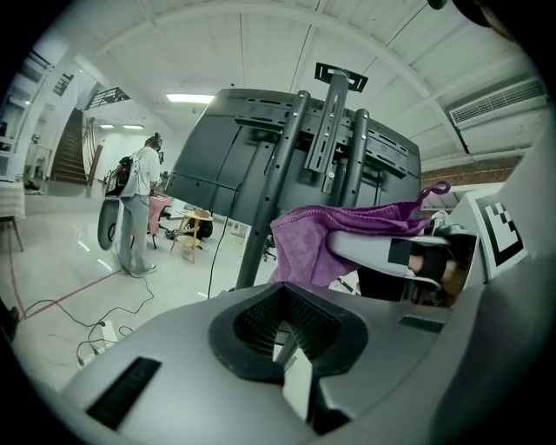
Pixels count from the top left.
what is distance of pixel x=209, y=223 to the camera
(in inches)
From the lens, pixel x=209, y=223 is about 96.6 inches away.

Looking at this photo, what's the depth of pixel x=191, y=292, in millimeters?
The distance from the camera to pixel x=191, y=292 is 1169 millimeters.

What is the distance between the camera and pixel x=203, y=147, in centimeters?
Measured from the camera, pixel x=203, y=147 is 48.9 centimeters away.

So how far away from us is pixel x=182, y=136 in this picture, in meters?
The camera sees pixel x=182, y=136 at a depth of 2.755 meters.

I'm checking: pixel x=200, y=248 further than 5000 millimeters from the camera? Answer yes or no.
No

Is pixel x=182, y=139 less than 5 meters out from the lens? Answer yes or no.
Yes

